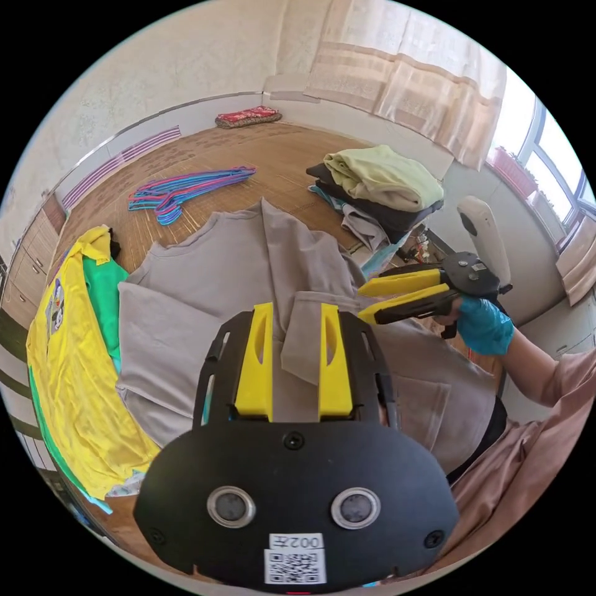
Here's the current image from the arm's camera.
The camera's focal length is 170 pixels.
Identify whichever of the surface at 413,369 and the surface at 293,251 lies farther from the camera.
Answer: surface at 293,251
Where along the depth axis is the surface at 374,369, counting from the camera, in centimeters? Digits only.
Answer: 7.5
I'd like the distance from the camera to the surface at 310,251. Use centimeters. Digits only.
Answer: 33.7
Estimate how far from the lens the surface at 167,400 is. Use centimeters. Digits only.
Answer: 18.2
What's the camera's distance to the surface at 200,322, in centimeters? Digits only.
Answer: 25.3
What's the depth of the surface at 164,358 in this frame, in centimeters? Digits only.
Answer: 21.2
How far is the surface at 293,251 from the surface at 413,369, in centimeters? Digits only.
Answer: 29.4
